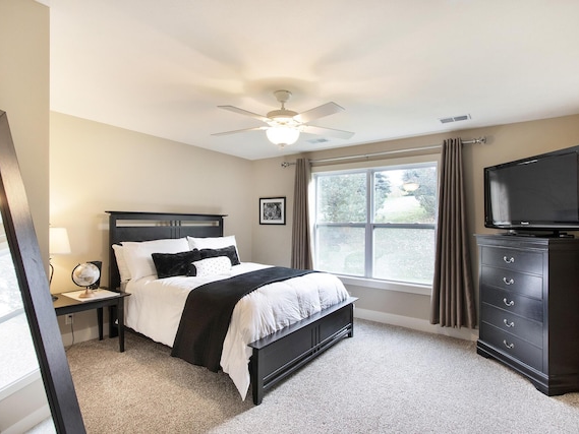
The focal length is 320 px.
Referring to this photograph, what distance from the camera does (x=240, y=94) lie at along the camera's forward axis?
2783mm

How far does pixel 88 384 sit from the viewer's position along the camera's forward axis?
2.74 metres

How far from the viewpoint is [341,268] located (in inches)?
192

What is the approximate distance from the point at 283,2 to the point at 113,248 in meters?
3.29

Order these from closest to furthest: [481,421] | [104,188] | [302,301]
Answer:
[481,421], [302,301], [104,188]

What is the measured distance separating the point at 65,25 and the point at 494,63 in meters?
2.73

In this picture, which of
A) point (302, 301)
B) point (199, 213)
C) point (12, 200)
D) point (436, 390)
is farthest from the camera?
point (199, 213)

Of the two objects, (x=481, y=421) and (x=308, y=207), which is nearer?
(x=481, y=421)

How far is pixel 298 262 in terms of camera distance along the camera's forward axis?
4955 mm

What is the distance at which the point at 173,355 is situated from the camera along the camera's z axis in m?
2.94

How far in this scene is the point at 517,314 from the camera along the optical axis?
2.85 metres

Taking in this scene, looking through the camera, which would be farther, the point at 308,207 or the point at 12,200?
the point at 308,207

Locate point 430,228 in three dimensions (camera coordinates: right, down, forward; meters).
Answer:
(1.86, 0.15, 4.12)

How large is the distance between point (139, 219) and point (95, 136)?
1.06 meters

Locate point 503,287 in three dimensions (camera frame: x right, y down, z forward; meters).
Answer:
(2.07, 0.68, 3.02)

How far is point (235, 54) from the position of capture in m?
2.13

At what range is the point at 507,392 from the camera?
8.42ft

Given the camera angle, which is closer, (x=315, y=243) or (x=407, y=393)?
(x=407, y=393)

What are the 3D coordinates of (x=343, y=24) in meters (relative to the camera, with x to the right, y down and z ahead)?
(0.30, -1.08, 1.78)

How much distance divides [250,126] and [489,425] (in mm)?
3519

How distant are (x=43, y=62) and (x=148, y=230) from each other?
2728 millimetres

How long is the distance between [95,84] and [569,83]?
3850 mm

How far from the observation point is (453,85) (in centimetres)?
257
